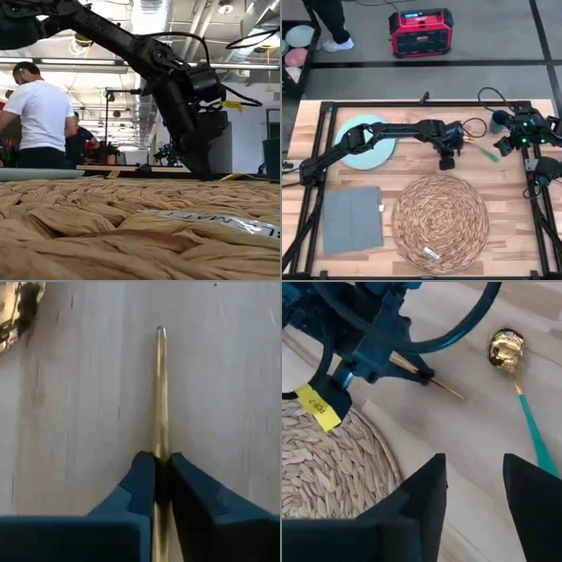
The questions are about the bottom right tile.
Compared with the jaws, the green handle seen at (536,434) is off to the right.
With the gripper as reference, the golden bowl seen at (505,348) sits to the right.
In image space, the end effector points at the golden bowl seen at (505,348) after moving up.
Projected onto the approach axis, the distance from the fingertips to the green handle seen at (536,434) comes to 136 millimetres.
